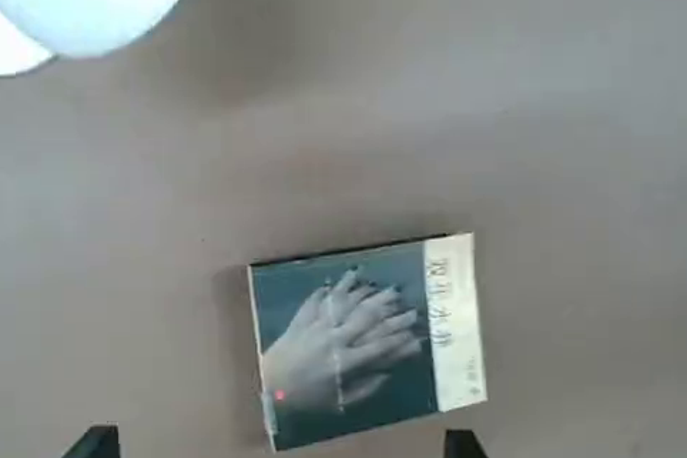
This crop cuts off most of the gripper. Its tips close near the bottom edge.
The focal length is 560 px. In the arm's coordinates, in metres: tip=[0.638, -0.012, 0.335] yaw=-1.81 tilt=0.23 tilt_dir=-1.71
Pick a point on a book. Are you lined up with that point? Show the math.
Book: pixel (362, 341)
Spot straight below the gripper: (222, 276)
Gap right in the image ≈ 0.123 m
Gap up in the image ≈ -0.060 m
Image right, in the arm's axes = (cos(yaw), sin(yaw)) = (cos(-1.81), sin(-1.81)) = (-0.237, -0.972)
Image up, in the arm's axes = (-sin(yaw), cos(yaw)) = (0.972, -0.237)
Move = gap right · image right + gap up · image up = 0.123 · (-0.237, -0.972) + (-0.060) · (0.972, -0.237) = (-0.087, -0.105) m
Target = tip + move = (0.638, -0.012) + (-0.087, -0.105) = (0.551, -0.117) m
Distance to move = √((-0.087)² + (-0.105)²) = 0.136 m
Lined up (within 0.02 m)? 0.136 ≥ 0.02, so no
